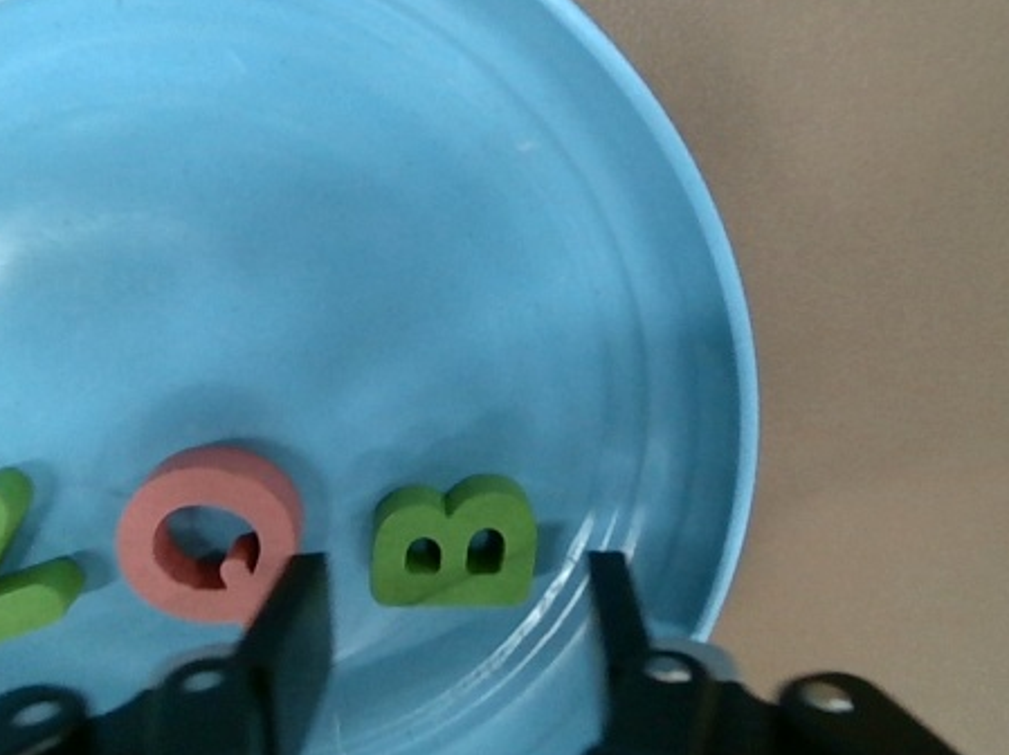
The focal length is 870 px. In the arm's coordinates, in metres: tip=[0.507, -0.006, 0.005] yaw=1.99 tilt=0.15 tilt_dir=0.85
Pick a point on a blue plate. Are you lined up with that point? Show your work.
Blue plate: at (196, 140)
Going straight down, the gripper lands at: (455, 590)
Gap right in the picture ≈ -0.042 m
Gap up in the picture ≈ 0.085 m
Picture right, in the arm's axes = (cos(yaw), sin(yaw)) = (cos(1.99), sin(1.99)) = (-0.407, 0.913)
Picture up, in the arm's axes = (-sin(yaw), cos(yaw)) = (-0.913, -0.407)
Move = gap right × picture right + gap up × picture up = -0.042 × (-0.407, 0.913) + 0.085 × (-0.913, -0.407) = (-0.061, -0.073) m
Target = tip + move = (0.507, -0.006) + (-0.061, -0.073) = (0.446, -0.079) m
Distance to move = √((-0.061)² + (-0.073)²) = 0.095 m
Lined up (within 0.02 m)? 0.095 ≥ 0.02, so no
